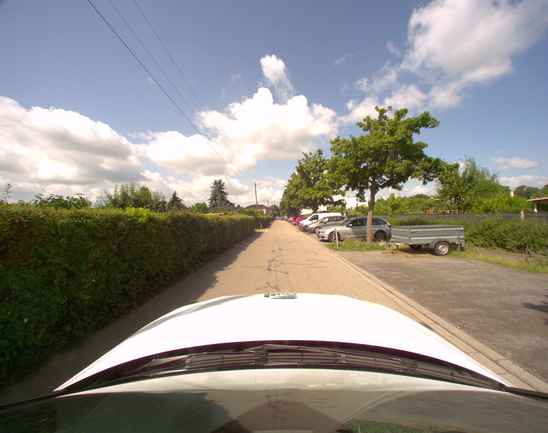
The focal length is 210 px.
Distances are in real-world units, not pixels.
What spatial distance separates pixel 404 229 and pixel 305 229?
46.1 ft

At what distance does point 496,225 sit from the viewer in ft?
28.4

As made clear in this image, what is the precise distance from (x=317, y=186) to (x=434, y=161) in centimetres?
1384

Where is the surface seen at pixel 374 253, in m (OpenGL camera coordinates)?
(3.89, -1.52, -8.25)

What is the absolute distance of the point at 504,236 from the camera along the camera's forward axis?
27.0ft

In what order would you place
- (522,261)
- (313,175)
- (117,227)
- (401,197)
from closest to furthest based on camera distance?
(117,227) → (522,261) → (313,175) → (401,197)

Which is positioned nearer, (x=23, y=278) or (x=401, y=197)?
(x=23, y=278)

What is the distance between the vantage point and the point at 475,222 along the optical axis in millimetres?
9898

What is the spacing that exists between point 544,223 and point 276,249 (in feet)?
32.0

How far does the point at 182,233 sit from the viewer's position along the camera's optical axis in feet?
18.3

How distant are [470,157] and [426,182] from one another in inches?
366

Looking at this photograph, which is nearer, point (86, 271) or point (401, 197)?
point (86, 271)

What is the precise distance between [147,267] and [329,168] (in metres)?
9.61

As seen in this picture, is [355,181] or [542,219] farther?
[355,181]

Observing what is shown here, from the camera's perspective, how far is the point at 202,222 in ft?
22.5

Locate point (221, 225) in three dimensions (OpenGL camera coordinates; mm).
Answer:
(-2519, -470, -9227)

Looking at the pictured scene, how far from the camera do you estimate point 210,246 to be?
8129mm

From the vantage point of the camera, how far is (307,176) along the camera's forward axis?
945 inches

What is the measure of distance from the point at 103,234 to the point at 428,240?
936cm

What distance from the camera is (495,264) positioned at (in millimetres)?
5981

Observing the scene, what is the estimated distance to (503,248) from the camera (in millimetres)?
8365

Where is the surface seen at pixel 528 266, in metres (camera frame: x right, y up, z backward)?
(6.80, -1.37, -5.56)

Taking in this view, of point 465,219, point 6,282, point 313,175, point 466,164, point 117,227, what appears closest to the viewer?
point 6,282
